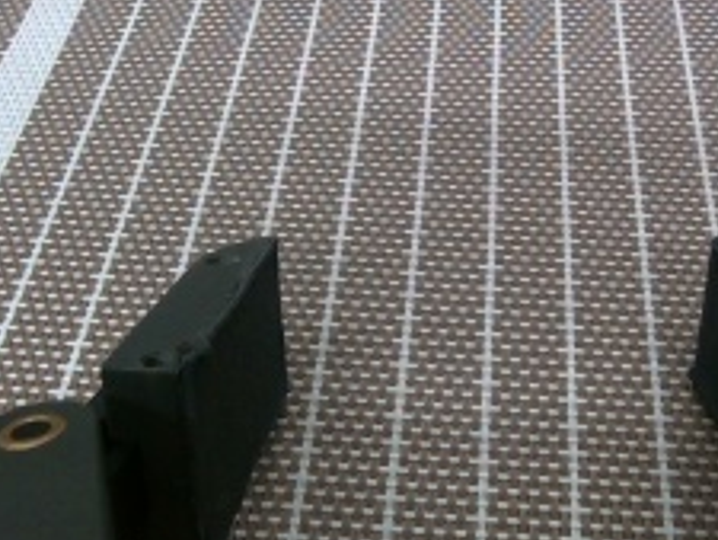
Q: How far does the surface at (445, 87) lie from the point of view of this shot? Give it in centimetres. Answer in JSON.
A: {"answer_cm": 13.6}
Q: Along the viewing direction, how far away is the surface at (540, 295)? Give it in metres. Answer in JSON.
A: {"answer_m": 0.113}
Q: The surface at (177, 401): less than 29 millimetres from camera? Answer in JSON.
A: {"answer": false}
